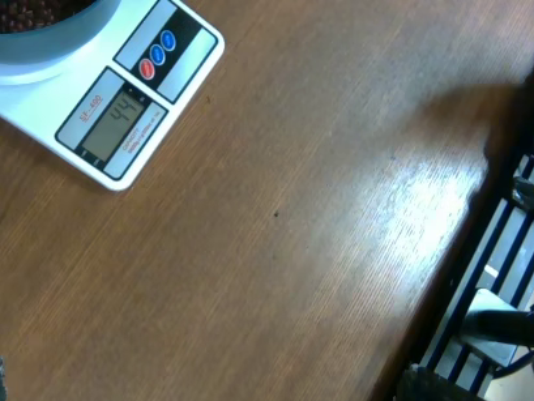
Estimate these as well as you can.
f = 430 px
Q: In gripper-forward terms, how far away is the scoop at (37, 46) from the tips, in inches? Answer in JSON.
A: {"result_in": 7.9}
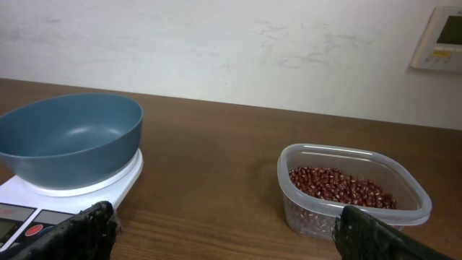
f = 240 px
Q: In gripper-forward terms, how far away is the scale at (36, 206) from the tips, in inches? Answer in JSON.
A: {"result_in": 5.4}
